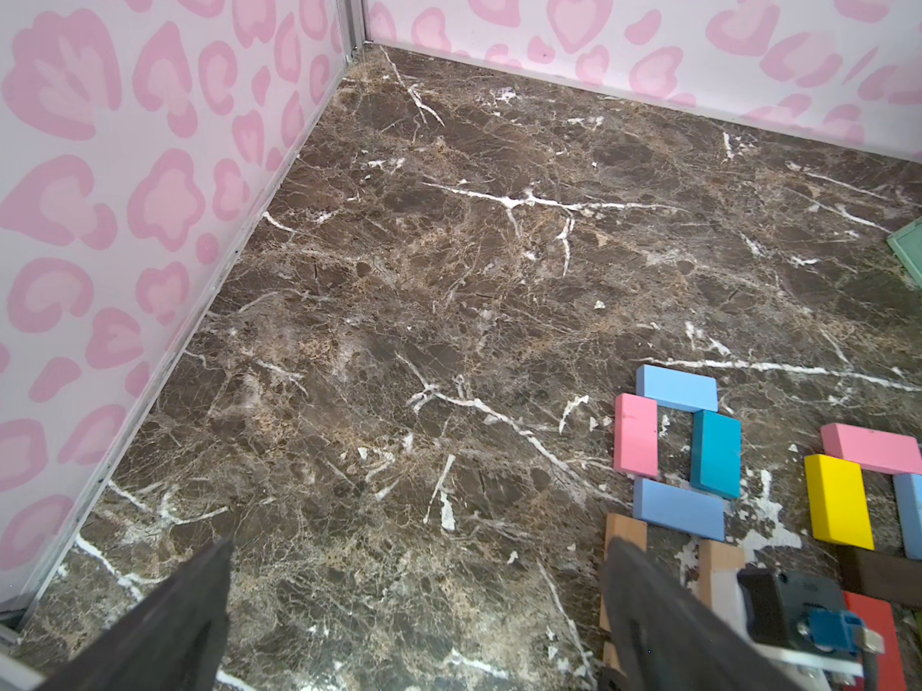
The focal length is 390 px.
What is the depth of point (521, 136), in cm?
47.5
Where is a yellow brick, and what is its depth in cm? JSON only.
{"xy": [835, 485], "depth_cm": 30.5}
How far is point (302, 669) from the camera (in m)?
0.280
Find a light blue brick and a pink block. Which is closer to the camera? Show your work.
Light blue brick: at (692, 512), depth ≈ 29.9 cm
Pink block: at (637, 410), depth ≈ 33.0 cm
Compare the depths: 29.9 < 33.0
Answer: light blue brick
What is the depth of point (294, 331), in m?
0.380
